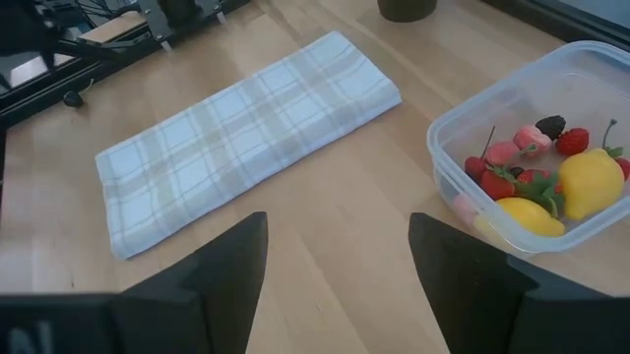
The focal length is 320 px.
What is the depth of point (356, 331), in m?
0.261
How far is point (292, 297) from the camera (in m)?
0.287
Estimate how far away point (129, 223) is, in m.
0.348
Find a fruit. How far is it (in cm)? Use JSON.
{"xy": [536, 177], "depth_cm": 25.9}
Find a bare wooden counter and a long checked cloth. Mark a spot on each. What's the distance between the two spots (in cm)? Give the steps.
Bare wooden counter: at (325, 177), depth ~ 34.7 cm
Long checked cloth: at (247, 133), depth ~ 38.0 cm
Gap in the image plane ~ 10.6 cm
Depth gap = 38.0 - 34.7 = 3.3 cm
Total distance = sqrt(gap in the image plane**2 + depth gap**2) = sqrt(10.6**2 + 3.3**2) = 11.1 cm
